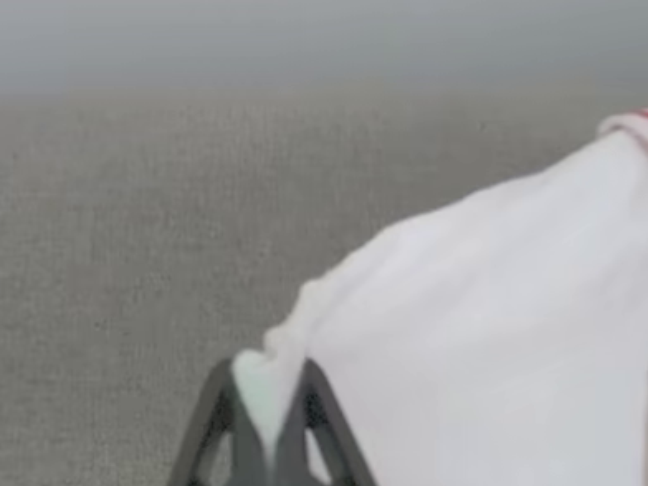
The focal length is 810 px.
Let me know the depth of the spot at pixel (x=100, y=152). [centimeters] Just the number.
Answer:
33.3
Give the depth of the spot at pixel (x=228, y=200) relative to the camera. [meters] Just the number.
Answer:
0.328
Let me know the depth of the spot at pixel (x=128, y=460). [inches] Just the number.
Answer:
11.2
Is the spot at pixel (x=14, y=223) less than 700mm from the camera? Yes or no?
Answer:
yes
